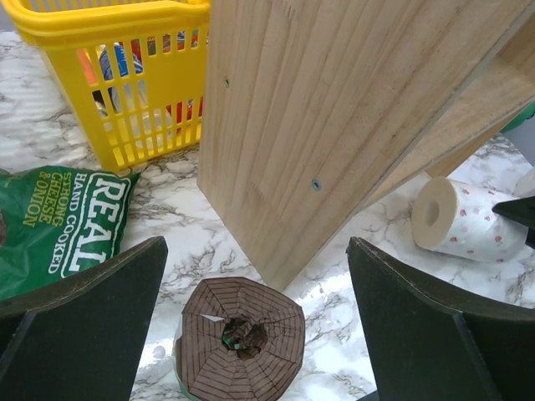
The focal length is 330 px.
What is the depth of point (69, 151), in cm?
45.5
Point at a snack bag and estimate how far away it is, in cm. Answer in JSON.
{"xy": [58, 220], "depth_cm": 37.0}
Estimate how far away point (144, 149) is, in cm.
44.0
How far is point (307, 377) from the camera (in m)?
0.375
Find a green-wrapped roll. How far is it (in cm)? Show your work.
Position in the image: (272, 321)
Edge pixels: (175, 338), (304, 338)
Size in the image = 304 - 175 = 129 px
True size ≈ 11.0 cm
Distance from the camera = focal length * true size / size in the image = 330 * 11.0 / 129 = 28.1 cm
